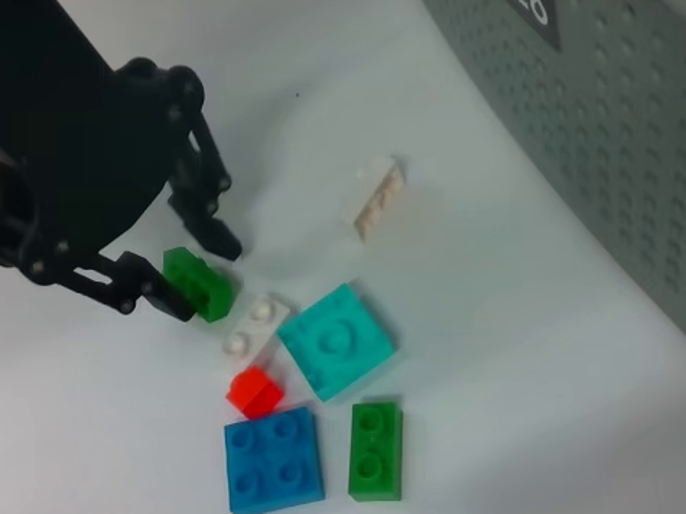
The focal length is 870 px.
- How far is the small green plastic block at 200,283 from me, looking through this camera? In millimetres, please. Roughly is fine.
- Looks like 336 millimetres.
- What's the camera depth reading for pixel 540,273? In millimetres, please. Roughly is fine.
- 312 millimetres from the camera.
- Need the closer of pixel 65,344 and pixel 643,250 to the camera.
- The closer one is pixel 643,250.
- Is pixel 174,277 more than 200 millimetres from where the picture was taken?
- Yes.
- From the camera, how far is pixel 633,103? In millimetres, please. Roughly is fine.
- Around 213 millimetres.
